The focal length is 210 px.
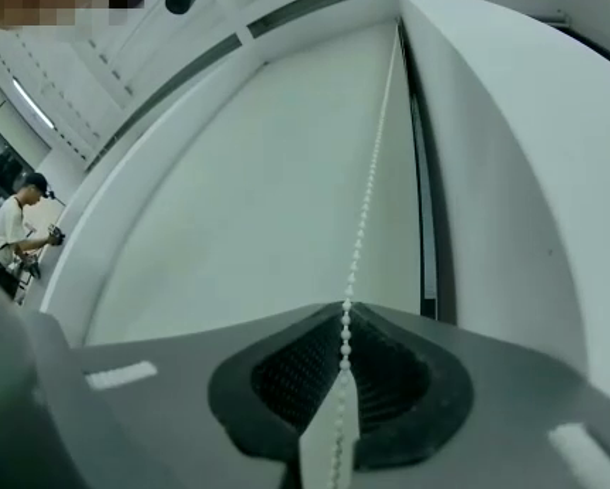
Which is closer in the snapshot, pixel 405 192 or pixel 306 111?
pixel 405 192

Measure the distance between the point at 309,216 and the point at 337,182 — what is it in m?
0.058

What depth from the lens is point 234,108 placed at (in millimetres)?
667

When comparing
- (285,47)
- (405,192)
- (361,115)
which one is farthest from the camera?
(285,47)

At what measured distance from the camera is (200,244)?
345 mm

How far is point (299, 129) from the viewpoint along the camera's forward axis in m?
0.374

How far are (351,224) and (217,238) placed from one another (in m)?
0.212

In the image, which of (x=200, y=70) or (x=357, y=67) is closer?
(x=357, y=67)

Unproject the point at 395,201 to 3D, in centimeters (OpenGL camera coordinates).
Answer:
(9.7, 4.4, -21.2)

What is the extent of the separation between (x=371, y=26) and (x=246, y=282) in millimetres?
1125

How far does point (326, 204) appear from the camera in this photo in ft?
0.833

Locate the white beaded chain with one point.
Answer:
(368, 200)

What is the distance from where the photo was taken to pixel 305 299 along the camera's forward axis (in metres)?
0.211

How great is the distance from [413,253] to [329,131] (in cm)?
25.5

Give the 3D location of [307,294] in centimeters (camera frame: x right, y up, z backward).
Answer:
(0.2, -4.9, -21.4)

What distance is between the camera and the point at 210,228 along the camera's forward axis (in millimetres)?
352

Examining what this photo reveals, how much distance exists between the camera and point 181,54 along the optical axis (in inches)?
42.24

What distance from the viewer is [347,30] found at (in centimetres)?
67.6
